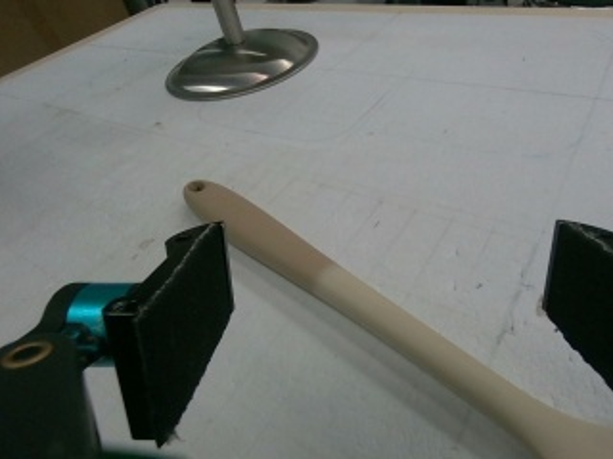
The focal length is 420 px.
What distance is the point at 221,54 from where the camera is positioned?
0.391 metres

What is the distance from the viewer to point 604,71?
0.841 ft

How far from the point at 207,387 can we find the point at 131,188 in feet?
0.541

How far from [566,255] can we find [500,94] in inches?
8.41

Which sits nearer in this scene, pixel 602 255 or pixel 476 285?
pixel 602 255

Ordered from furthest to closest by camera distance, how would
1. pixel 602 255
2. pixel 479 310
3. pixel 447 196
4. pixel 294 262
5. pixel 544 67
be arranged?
pixel 544 67 → pixel 447 196 → pixel 294 262 → pixel 479 310 → pixel 602 255

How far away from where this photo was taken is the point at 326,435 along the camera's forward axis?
0.466 ft

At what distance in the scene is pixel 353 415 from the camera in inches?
5.67

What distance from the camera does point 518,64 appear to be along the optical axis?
0.287 metres

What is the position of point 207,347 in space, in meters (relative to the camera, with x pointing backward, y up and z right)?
(-0.088, -0.024, -0.020)

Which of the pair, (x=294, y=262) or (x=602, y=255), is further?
(x=294, y=262)

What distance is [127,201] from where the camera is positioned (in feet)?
0.895

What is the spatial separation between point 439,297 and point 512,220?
0.183ft

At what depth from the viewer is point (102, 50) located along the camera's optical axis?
0.524 meters

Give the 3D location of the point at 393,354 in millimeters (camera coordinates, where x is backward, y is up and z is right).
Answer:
(-156, -48, 33)

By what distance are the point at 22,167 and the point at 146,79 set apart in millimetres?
144

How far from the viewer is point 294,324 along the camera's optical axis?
6.98 inches

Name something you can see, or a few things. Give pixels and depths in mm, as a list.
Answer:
- white tabletop (474,123): 249 mm
- wooden spoon handle (341,287): 168 mm
